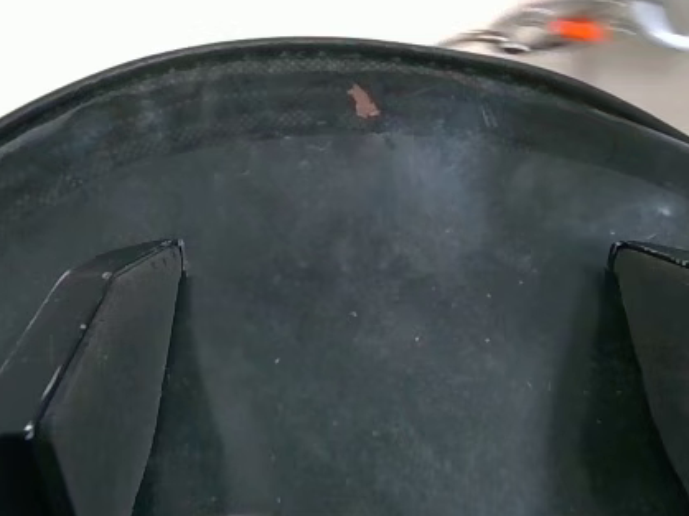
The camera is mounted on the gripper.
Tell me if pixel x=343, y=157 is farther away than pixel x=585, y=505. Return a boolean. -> True
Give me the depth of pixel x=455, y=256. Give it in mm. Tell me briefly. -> The range from the camera to pixel x=455, y=256 is 108 mm.
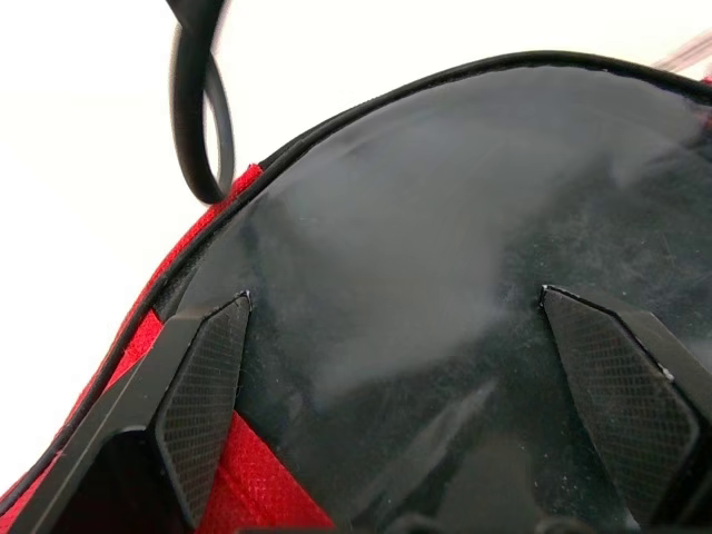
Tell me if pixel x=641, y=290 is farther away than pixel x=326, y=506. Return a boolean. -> True
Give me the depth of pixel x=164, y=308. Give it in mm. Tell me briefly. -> The range from the camera to pixel x=164, y=308 is 105 mm.
